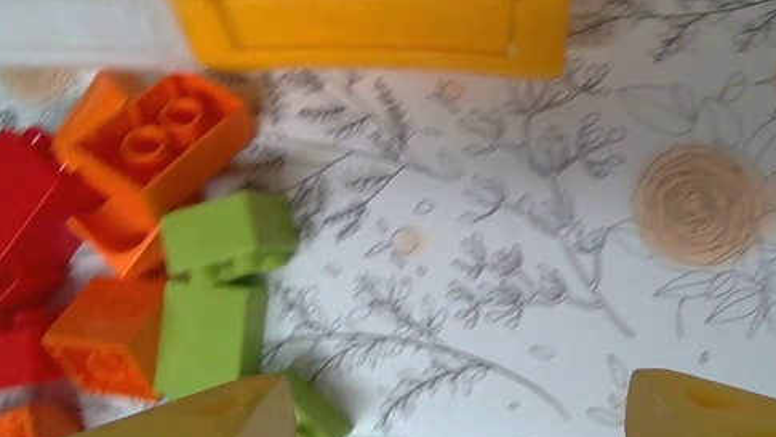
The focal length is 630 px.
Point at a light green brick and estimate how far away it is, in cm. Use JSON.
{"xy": [236, 236], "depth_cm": 19.4}
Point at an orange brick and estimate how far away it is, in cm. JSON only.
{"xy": [104, 340], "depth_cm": 20.0}
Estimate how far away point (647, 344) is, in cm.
19.7
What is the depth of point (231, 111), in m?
0.216
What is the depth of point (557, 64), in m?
0.184
